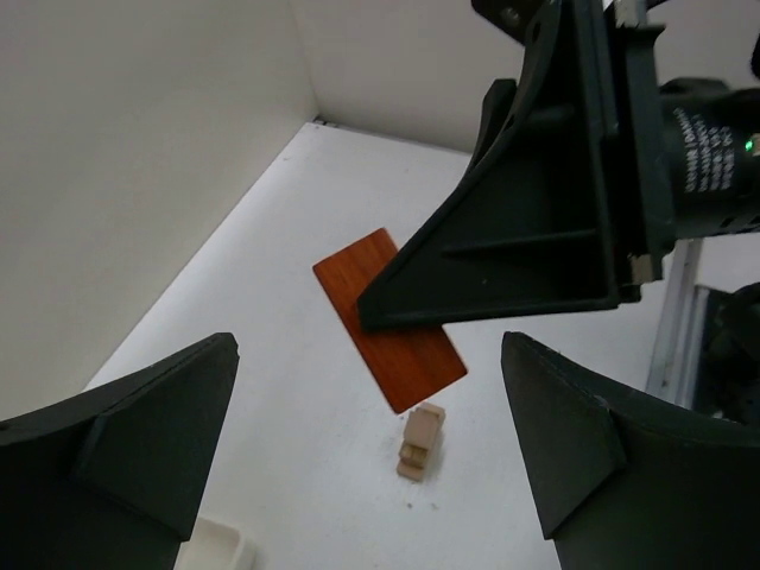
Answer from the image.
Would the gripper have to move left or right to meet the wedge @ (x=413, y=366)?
right
